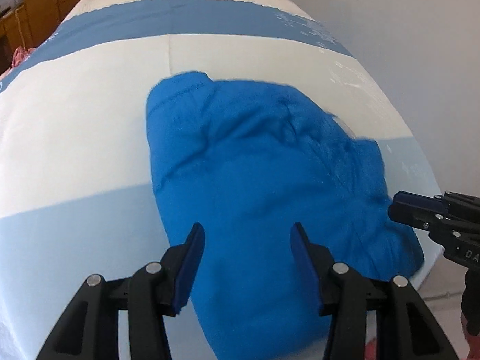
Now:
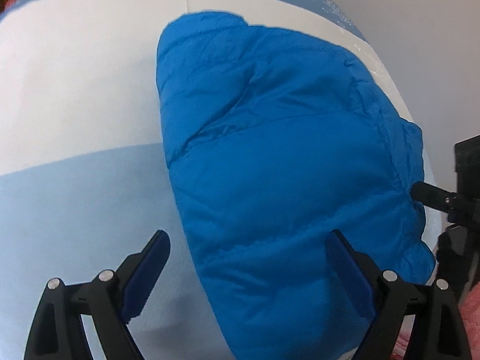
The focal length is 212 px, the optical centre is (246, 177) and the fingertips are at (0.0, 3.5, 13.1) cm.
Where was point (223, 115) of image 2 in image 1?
[190, 161]
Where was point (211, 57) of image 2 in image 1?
[180, 116]
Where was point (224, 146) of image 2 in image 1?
[192, 183]
